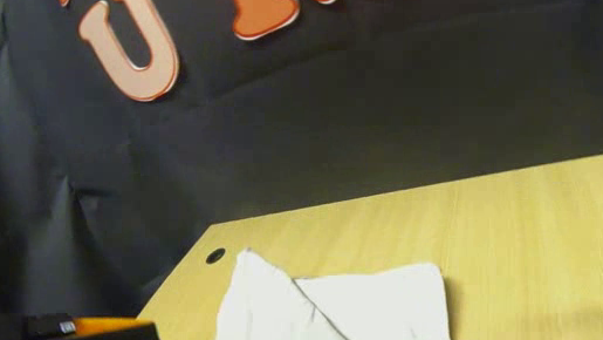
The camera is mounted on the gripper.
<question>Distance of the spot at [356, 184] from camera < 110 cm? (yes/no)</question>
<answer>yes</answer>
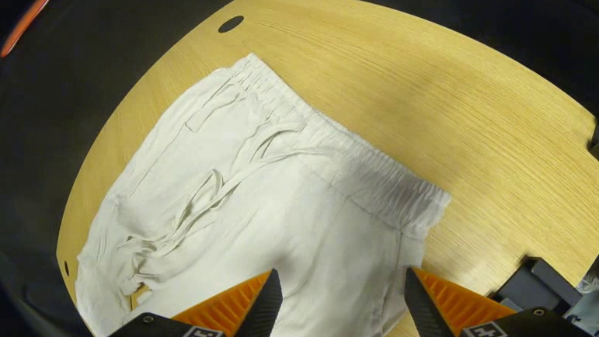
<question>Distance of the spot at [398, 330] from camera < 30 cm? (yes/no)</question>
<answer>yes</answer>
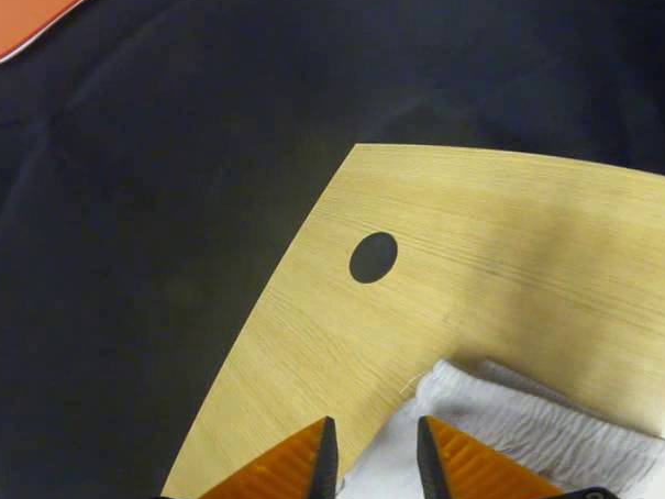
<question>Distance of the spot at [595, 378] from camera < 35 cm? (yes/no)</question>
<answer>yes</answer>
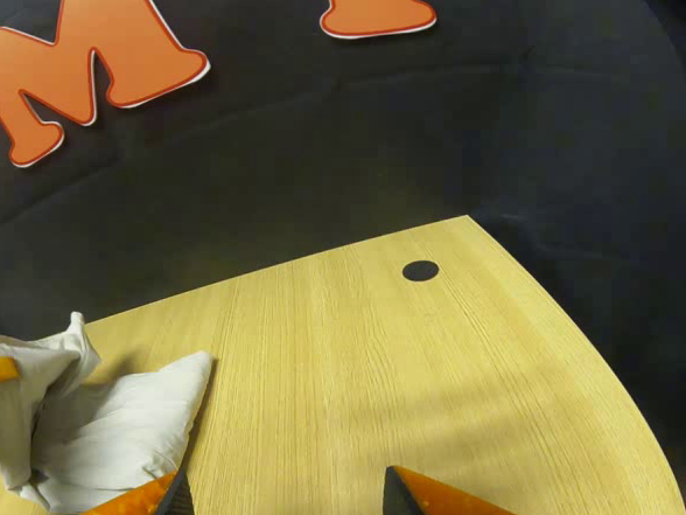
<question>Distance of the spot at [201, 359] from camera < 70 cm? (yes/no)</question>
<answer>yes</answer>
